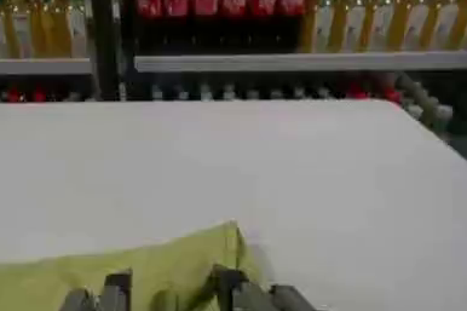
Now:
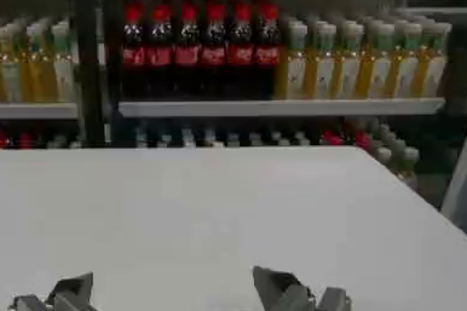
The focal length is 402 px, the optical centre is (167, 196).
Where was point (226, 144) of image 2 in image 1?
[245, 100]
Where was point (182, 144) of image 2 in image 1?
[198, 100]
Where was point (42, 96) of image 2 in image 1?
[55, 50]
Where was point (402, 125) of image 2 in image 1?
[436, 81]
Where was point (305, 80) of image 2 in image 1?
[333, 31]
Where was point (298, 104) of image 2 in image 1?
[324, 58]
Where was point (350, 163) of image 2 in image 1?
[378, 120]
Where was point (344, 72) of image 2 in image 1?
[375, 22]
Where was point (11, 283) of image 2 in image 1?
[17, 240]
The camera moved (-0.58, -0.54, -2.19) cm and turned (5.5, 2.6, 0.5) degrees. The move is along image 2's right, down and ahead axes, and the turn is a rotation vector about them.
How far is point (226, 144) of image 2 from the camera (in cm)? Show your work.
In image 1: (245, 100)
Lens distortion: small
Corrected for the turn = (245, 100) rotated by (-5.5, -2.6, -0.5) degrees = (224, 140)
Disparity in y = 140 - 144 = -4 px, too small to triangulate
Estimated depth ≈ 123.3 cm
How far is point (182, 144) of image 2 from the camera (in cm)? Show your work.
In image 1: (198, 100)
Lens distortion: small
Corrected for the turn = (198, 100) rotated by (-5.5, -2.6, -0.5) degrees = (179, 140)
Disparity in y = 140 - 144 = -4 px, too small to triangulate
Estimated depth ≈ 123.8 cm
